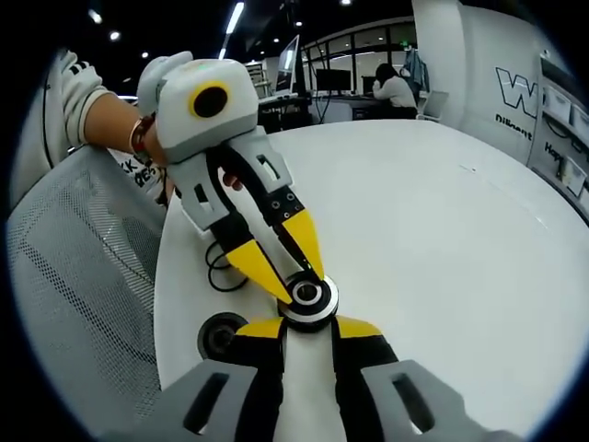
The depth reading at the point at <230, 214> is 12.0 cm.
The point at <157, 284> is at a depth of 15.9 cm.
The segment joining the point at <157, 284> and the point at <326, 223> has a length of 19.7 cm.
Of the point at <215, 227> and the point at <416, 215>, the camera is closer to the point at <215, 227>.
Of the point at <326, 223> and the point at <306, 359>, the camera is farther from the point at <326, 223>.
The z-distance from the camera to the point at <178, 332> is 12.0 cm.
